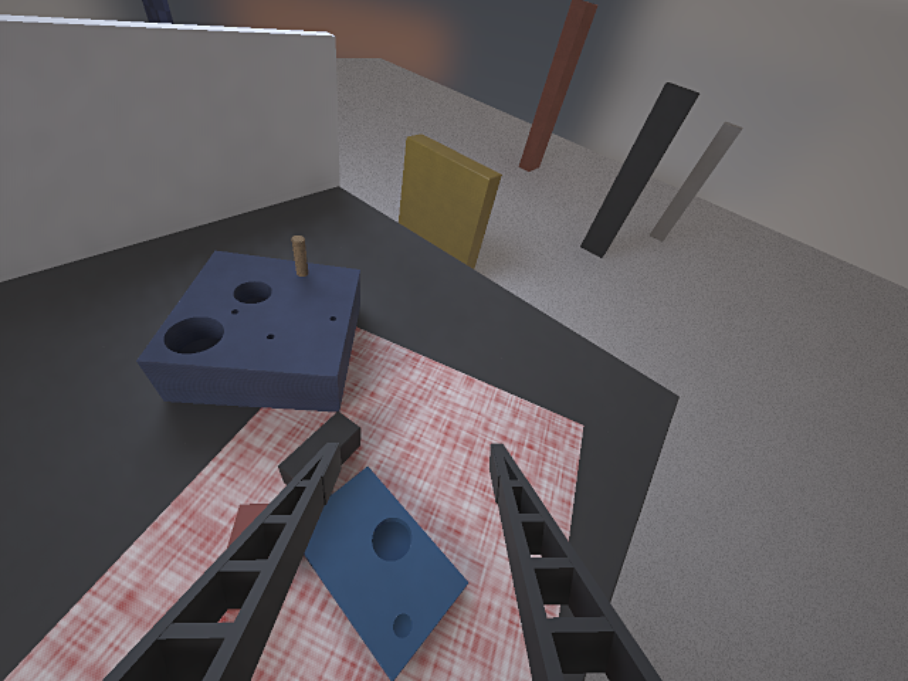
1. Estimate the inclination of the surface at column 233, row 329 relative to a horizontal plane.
about 0°
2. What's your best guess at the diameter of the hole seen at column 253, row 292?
about 1.4 inches
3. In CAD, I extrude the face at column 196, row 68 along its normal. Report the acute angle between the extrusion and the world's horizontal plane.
about 0°
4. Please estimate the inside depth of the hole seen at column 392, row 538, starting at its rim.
about 0.4 inches
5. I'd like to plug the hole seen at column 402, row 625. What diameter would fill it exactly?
about 0.5 inches
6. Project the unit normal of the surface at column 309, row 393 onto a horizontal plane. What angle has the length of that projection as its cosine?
about 0°
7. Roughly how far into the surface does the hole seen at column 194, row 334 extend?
about 1.2 inches
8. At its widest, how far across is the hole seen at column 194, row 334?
about 1.8 inches
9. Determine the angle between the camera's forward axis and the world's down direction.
about 44°
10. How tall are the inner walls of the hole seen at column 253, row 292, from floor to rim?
about 0.9 inches
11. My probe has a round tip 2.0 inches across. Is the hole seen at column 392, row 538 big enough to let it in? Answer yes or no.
no
